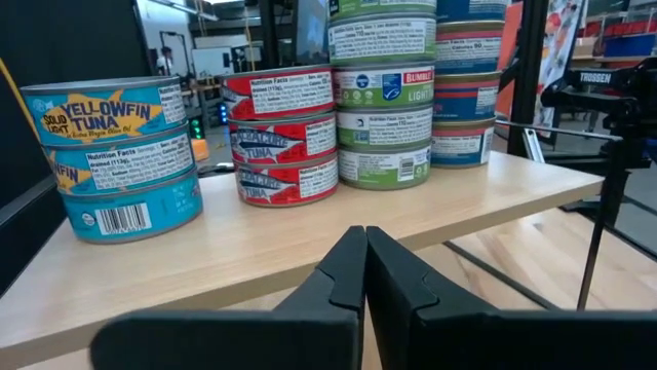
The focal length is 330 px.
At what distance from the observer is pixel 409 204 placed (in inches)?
10.28

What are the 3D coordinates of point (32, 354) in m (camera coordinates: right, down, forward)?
(-0.132, 0.073, 0.146)

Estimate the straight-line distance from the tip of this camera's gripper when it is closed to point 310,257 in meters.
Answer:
0.093

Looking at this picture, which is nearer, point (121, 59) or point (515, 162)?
point (515, 162)

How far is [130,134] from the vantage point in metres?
0.201

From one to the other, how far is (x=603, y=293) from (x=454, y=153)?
0.773 feet

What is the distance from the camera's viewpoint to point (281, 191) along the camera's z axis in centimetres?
25.8

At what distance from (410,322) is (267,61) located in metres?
1.166

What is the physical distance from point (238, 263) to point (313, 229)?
57 mm

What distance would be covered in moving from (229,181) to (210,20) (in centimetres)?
427.7

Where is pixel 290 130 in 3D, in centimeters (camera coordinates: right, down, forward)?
(-3.0, -4.2, 24.2)

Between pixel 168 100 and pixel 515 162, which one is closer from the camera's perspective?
pixel 168 100

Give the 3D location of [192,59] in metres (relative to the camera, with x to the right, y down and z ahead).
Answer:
(-1.595, -1.483, 3.799)

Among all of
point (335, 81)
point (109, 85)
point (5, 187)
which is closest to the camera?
point (109, 85)

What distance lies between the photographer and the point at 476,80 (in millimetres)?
304

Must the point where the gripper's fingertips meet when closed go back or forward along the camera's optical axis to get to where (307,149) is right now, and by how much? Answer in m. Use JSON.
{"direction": "forward", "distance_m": 0.142}

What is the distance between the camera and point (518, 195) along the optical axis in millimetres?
267

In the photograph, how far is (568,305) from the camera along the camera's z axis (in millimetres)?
348

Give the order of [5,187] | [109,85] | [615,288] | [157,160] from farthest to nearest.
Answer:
1. [5,187]
2. [615,288]
3. [157,160]
4. [109,85]

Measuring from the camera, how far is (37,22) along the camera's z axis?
129.3 cm

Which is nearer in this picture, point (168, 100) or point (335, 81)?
point (168, 100)

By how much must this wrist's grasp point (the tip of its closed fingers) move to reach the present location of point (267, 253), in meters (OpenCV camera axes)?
(-0.049, 0.021, 0.093)

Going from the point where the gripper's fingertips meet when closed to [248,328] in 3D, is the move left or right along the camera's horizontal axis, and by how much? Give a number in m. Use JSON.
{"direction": "left", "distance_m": 0.019}

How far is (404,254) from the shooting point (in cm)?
8.3

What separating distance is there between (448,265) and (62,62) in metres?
1.709

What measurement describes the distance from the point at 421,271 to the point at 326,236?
0.486 feet

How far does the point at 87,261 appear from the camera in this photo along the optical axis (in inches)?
7.90
